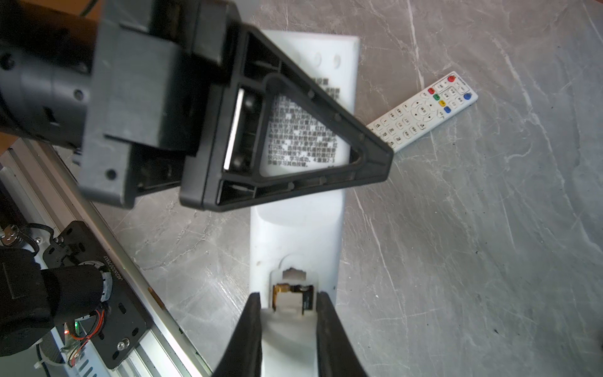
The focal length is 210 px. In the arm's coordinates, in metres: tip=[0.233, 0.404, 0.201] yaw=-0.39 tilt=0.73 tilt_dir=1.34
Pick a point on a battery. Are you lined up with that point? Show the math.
Battery: pixel (307, 300)
Spot straight below the gripper: (295, 298)
Offset right in the image ≈ 0.005 m
Offset up in the image ≈ -0.001 m
Image right, in the arm's axes = (cos(yaw), sin(yaw)) = (cos(-0.39), sin(-0.39)) = (0.925, -0.380)
Image up, in the arm's axes = (-sin(yaw), cos(yaw)) = (0.380, 0.925)
Move = offset right * image right + offset up * image up = 0.005 * (0.925, -0.380) + (-0.001) * (0.380, 0.925) = (0.004, -0.003) m
Goal = tip + move = (0.233, 0.404) + (0.004, -0.003) = (0.237, 0.401) m
Distance to move = sqrt(0.004^2 + (-0.003)^2) = 0.005 m
Lined up (within 0.02 m)? 0.005 < 0.02, so yes
